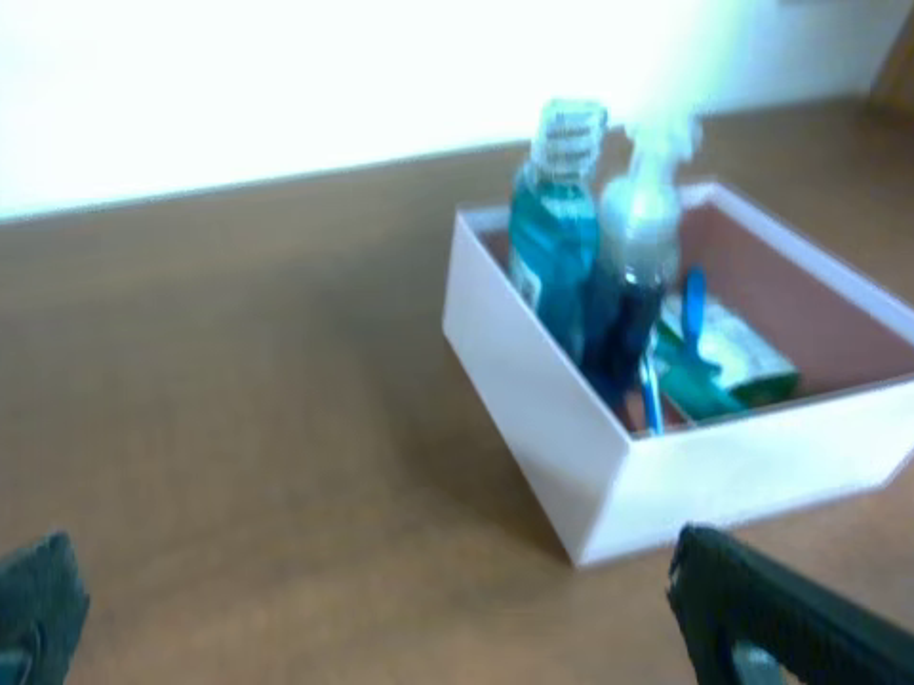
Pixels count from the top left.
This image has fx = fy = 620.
Prompt: With 0.4 m more along my pointing direction, would I still be short of the green mouthwash bottle @ 555,217?
Response: No.

Prompt: left or right to line up w/ the green mouthwash bottle @ 555,217?
Response: Right.

